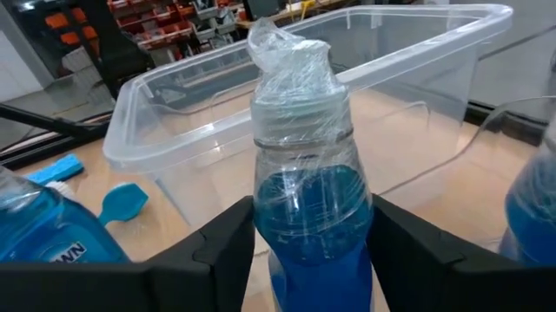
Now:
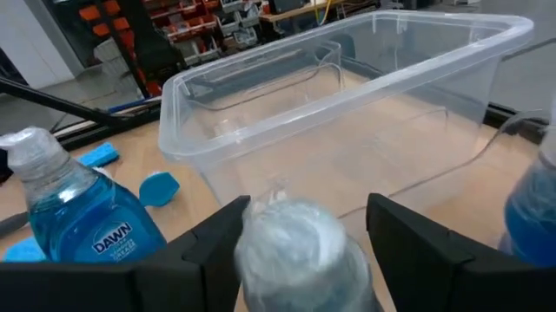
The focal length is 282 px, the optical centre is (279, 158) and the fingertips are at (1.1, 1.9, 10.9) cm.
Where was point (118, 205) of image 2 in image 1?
[67, 223]
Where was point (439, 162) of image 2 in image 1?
[421, 161]
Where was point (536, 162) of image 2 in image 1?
[541, 151]
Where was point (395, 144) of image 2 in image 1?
[374, 144]
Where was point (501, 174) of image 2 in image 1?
[485, 172]
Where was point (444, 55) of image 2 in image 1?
[420, 44]
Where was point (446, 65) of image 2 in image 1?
[424, 53]
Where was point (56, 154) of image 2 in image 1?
out of view
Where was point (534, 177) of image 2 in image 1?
[541, 167]
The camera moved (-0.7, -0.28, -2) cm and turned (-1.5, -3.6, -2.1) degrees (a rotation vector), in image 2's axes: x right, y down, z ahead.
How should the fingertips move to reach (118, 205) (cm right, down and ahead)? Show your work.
Match in image 1: (67, 223)
Lens distortion: small
Without the rotation = (67, 223) rotated by (1.5, 3.6, 2.1) degrees = (93, 206)
Shift in x = 93 − 118 = -25 px
Pixels from centre = 93 − 279 = -186 px
Depth = (focal length × move right − pixels from centre × move ahead) / shift = (282 × (-0.7) − (-186) × (-2)) / (-25) = (-197.4 − 372) / (-25) = -569.4 / (-25) = 22.8 cm
Right of the camera = (x − centre x) × depth / focal length = (118 − 279) × 22.8 / 282 = -13.0 cm
Down from the camera = (y − centre y) × depth / focal length = (205 − 158) × 22.8 / 282 = 3.8 cm
Offset = (right, down, depth) − fingertips = (-13.0, 3.8, 22.8) − (1.1, 1.9, 10.9) = (-14.1, 1.9, 11.9) cm
Would closing now pinch that exact spot? no
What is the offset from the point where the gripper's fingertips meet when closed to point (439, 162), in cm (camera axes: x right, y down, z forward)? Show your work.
Match in image 1: (421, 161)
Lens distortion: small
Without the rotation = (421, 161) rotated by (1.5, 3.6, 2.1) degrees = (444, 159)
Shift in x = 444 − 439 = 5 px, too small to triangulate
Depth by eye ≈ 23.3 cm
Right of the camera = (x − centre x) × depth / focal length = (439 − 279) × 23.3 / 282 = 13.2 cm
Down from the camera = (y − centre y) × depth / focal length = (162 − 158) × 23.3 / 282 = 0.3 cm
Offset = (right, down, depth) − fingertips = (13.2, 0.3, 23.3) − (1.1, 1.9, 10.9) = (12.1, -1.6, 12.4) cm
Would closing now pinch that exact spot? no
